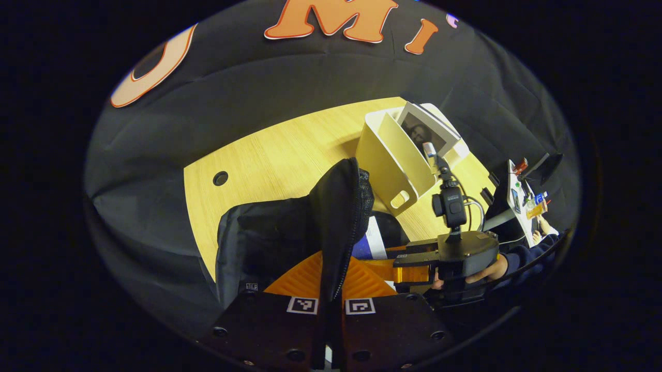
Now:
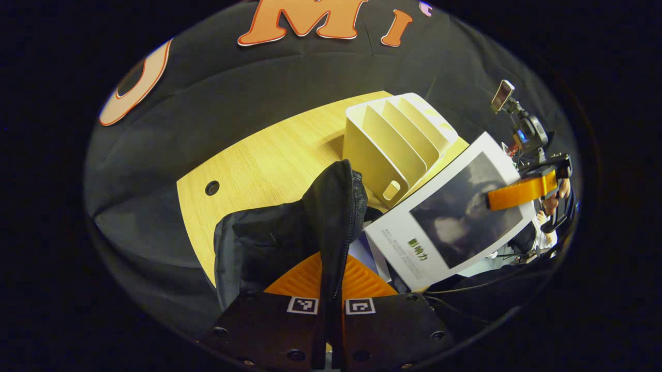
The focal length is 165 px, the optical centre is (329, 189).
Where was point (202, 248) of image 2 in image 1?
[204, 237]
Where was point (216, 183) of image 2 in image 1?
[225, 173]
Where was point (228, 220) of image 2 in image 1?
[234, 212]
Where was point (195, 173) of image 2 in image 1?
[203, 162]
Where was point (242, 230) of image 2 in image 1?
[247, 222]
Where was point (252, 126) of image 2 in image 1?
[267, 120]
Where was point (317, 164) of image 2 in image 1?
[328, 164]
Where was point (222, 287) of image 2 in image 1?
[222, 278]
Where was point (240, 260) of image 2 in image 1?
[243, 253]
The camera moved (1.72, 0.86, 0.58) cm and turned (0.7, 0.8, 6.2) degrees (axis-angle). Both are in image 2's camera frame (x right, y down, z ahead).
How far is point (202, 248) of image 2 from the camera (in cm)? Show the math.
In image 1: (204, 237)
Lens distortion: too large to triangulate
Estimated depth ~ 31.7 cm
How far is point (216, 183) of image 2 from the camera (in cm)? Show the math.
In image 1: (225, 173)
Lens distortion: too large to triangulate
Estimated depth ~ 42.5 cm
